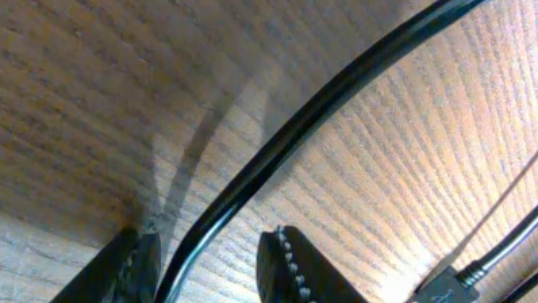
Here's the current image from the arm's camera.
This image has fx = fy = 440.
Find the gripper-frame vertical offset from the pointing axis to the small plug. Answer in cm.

A correction of 9.0 cm down.

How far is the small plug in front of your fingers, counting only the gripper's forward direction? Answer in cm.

Close to 6.0 cm.

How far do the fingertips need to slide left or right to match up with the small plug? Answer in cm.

Roughly 10.4 cm right for the small plug.

